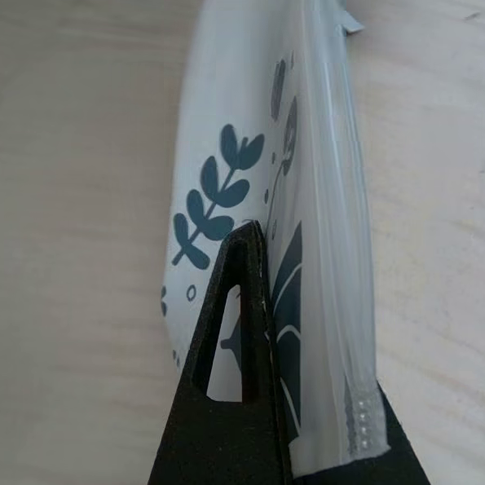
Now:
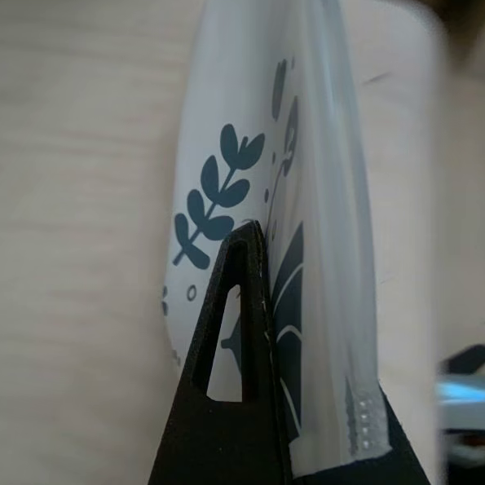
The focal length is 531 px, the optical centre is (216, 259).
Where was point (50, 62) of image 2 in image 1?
[192, 7]
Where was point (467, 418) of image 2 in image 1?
out of view
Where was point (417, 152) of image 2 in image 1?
out of view
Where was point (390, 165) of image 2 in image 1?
out of view
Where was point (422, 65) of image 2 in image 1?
out of view
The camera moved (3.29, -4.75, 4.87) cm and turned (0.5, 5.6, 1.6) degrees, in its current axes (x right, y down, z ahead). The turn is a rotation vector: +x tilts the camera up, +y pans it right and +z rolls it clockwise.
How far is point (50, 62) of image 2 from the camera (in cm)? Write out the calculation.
In image 1: (192, 7)
Lens distortion: small
Corrected for the turn = (192, 7) rotated by (-0.5, -5.6, -1.6) degrees = (133, 12)
Parallax in x = 133 - 50 = 83 px
Pixels from centre = 133 - 216 = -83 px
Depth = (focal length · move right - pixels from centre · move ahead) / parallax = (531 · 3.29 - (-83) · 4.87) / 83 = (1746.99 - (-404.21)) / 83 = 2151.2 / 83 = 25.9 cm
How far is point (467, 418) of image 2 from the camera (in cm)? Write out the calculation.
In image 1: out of view, so can't triangulate
Estimated depth ≈ 71.2 cm
